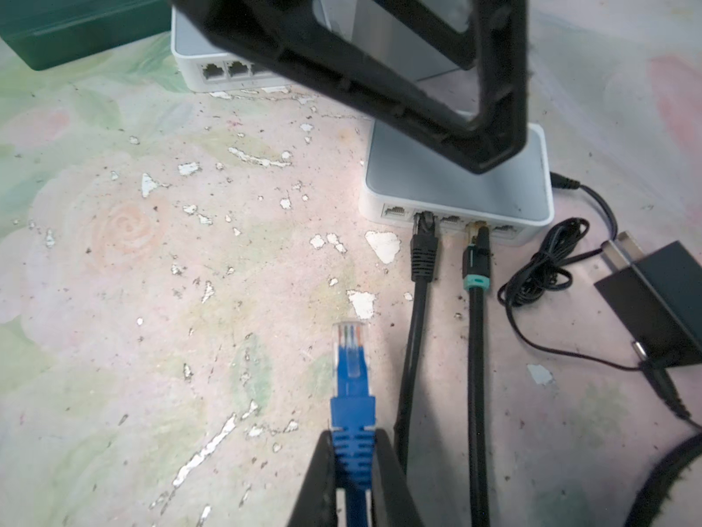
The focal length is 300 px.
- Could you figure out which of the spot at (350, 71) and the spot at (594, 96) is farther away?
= spot at (594, 96)
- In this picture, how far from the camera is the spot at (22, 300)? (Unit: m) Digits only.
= 0.147
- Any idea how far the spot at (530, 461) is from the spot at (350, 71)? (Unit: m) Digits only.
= 0.162
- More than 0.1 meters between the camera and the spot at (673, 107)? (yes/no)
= Yes
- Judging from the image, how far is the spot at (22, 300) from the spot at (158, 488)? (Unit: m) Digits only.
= 0.113
